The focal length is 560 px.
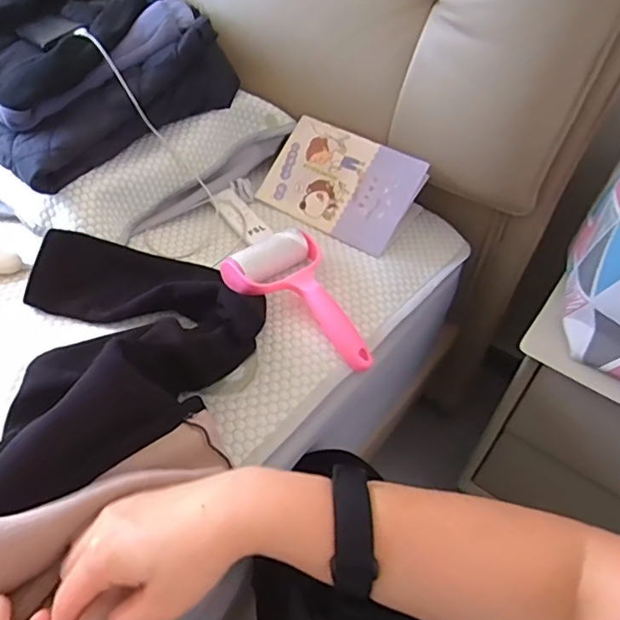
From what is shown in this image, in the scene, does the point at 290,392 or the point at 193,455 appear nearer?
the point at 193,455

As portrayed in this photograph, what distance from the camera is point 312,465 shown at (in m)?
0.647

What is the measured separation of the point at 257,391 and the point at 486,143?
1.400 ft

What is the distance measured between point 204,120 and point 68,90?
0.587 feet

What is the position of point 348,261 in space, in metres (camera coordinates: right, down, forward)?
(0.047, -0.063, 0.709)

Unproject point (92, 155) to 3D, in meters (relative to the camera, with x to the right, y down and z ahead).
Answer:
(-0.264, -0.188, 0.640)

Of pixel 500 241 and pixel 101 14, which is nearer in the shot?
pixel 101 14

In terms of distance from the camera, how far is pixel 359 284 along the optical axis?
68.2 centimetres

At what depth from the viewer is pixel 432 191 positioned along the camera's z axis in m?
0.794

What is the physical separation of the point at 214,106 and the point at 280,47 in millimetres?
152

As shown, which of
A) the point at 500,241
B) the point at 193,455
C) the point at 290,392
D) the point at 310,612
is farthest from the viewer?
the point at 500,241

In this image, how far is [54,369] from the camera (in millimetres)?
503

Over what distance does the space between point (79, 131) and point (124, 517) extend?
0.467 m

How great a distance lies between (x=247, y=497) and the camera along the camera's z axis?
342 millimetres

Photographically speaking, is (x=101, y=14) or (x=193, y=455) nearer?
(x=193, y=455)

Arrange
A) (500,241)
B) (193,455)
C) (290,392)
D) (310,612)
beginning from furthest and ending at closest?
(500,241) → (290,392) → (193,455) → (310,612)

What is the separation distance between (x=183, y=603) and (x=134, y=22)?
656 mm

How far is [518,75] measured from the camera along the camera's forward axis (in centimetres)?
65.8

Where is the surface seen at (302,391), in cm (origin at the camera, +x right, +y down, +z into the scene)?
(-0.9, 8.3, 58.1)

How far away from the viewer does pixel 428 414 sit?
1.104 m

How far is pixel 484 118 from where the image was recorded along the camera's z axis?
69.6cm

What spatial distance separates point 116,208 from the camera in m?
0.672

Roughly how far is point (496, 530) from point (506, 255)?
54.0 cm
